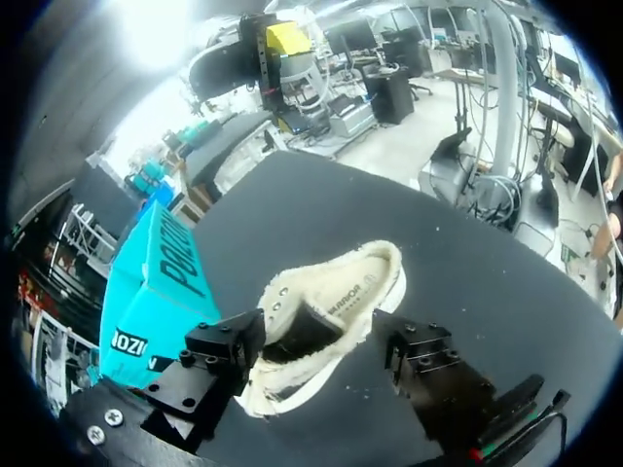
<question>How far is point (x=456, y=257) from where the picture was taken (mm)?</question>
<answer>About 223 millimeters.</answer>
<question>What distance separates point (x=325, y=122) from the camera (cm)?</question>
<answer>About 196.7 centimeters.</answer>
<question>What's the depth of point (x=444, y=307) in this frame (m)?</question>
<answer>About 0.198 meters.</answer>
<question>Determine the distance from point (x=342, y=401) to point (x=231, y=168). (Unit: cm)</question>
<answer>About 295.0 centimeters.</answer>
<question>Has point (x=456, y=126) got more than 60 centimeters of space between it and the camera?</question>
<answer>Yes.</answer>
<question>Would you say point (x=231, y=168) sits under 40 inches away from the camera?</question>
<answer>No.</answer>
